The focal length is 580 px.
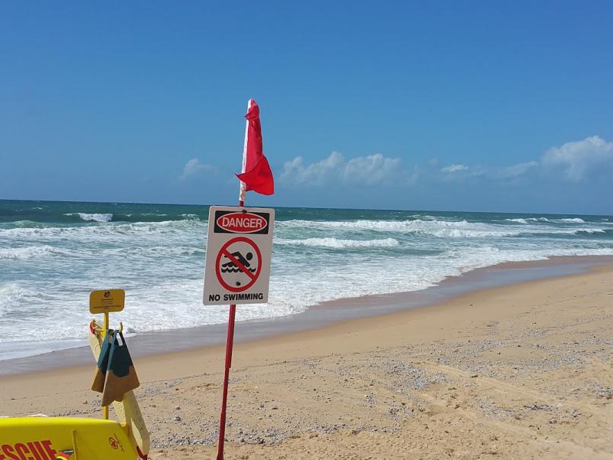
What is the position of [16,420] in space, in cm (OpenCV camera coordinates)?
(-197, 130, 414)

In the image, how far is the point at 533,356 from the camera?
7670mm

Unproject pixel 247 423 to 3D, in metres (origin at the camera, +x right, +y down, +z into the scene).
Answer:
(-0.55, 1.83, 5.54)

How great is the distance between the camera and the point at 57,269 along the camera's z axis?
18.0 metres

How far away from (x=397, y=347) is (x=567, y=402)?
131 inches

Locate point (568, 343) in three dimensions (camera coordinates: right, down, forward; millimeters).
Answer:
(3913, 1696, 8376)

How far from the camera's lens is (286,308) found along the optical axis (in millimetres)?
12974

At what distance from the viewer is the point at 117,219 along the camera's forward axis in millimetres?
53124

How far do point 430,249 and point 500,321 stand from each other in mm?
19702

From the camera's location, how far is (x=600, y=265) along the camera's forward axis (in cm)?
2387

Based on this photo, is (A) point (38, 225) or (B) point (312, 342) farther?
(A) point (38, 225)

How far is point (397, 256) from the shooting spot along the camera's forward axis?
84.4 feet

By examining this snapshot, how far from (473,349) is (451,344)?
0.53 metres

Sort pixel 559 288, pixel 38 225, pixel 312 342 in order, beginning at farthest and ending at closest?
pixel 38 225, pixel 559 288, pixel 312 342

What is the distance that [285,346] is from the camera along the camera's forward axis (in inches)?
370

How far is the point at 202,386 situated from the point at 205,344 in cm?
304

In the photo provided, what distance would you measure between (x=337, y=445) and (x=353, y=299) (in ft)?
31.3

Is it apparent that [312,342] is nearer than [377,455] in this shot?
No

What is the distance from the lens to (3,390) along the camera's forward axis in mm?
7062

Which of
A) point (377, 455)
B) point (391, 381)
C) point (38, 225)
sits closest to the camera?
point (377, 455)

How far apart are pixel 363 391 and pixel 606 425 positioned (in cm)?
249

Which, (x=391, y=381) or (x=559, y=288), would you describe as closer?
(x=391, y=381)

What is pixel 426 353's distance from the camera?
26.7 ft
